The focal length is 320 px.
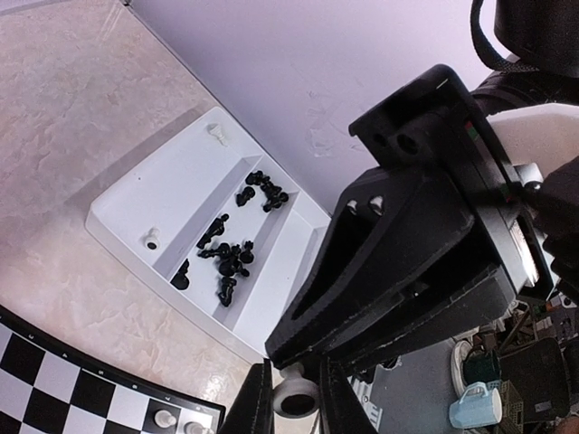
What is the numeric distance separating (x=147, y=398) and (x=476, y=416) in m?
0.645

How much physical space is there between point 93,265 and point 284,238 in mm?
270

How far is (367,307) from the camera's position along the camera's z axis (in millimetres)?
89

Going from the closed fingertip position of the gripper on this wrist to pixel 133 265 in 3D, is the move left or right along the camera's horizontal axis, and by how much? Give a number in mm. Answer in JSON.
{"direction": "left", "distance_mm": 150}

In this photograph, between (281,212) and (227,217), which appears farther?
(281,212)

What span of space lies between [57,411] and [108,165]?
258 mm

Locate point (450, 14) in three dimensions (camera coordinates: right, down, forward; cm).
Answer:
(24.7, -31.4, 38.4)

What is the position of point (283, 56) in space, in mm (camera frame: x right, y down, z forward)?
(-13, -282, 512)

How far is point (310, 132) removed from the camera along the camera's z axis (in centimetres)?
58.3

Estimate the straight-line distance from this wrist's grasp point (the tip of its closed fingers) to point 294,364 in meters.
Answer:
0.004

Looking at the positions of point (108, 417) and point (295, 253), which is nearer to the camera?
point (108, 417)

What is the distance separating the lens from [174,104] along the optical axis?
0.435m

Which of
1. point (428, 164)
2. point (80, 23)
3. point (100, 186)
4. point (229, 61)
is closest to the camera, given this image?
point (428, 164)

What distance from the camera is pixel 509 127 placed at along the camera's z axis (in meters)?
0.078

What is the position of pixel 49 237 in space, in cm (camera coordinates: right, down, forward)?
(-22.4, 1.8, 23.7)

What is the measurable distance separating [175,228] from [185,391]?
17.5cm

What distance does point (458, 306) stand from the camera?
0.282 ft

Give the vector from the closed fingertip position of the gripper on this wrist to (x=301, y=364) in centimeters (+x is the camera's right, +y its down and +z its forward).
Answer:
(0.2, -0.3, 0.2)

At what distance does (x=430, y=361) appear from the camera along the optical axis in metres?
0.607

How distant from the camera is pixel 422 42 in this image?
42.6 cm

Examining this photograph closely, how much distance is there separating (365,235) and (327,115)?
47.6cm

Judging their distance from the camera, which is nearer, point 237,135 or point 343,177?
point 237,135

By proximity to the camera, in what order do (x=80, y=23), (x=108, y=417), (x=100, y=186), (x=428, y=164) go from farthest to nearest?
1. (x=80, y=23)
2. (x=100, y=186)
3. (x=108, y=417)
4. (x=428, y=164)

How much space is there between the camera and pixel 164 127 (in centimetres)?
40.3

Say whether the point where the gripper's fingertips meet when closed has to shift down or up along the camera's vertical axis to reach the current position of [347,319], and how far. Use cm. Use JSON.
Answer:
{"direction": "up", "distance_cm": 2.1}

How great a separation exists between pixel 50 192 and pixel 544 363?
2389 millimetres

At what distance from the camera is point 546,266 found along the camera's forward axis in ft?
0.295
